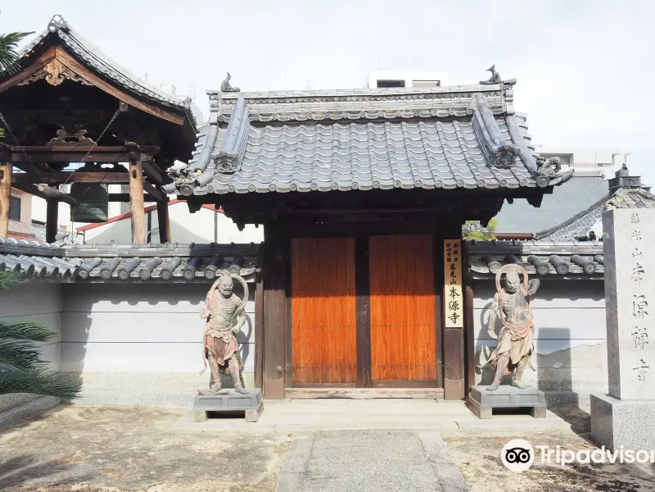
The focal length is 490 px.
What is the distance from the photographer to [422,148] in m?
8.36

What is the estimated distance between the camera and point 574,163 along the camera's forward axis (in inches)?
1945

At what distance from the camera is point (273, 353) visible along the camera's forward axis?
832 cm

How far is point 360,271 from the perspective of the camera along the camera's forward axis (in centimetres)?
862

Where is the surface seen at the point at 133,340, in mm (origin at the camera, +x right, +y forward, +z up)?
(-3516, 8706, -1708)

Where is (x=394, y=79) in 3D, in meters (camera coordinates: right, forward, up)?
(7.08, 51.86, 17.73)

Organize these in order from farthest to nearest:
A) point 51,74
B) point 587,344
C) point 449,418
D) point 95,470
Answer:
point 51,74
point 587,344
point 449,418
point 95,470

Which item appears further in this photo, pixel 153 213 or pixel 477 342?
pixel 153 213

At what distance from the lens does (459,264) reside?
8.33 meters

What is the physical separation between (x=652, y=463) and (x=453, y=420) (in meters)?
2.41

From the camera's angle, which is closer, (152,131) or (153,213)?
(152,131)

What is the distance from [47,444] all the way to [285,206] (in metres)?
4.88

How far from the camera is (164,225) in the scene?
48.5ft

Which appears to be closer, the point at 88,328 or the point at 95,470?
the point at 95,470

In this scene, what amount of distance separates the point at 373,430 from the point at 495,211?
4.18m

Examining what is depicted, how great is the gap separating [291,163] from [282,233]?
1284 millimetres

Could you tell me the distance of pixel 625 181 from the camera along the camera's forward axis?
19.0m

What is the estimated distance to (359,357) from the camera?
8.51 m

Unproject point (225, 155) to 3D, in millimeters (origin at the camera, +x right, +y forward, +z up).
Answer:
(-1570, 7443, 1393)

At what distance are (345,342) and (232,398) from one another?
7.30 feet

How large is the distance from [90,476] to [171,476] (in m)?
0.92

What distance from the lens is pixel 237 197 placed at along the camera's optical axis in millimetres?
7358

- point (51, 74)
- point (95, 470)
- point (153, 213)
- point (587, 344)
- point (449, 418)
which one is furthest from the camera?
point (153, 213)
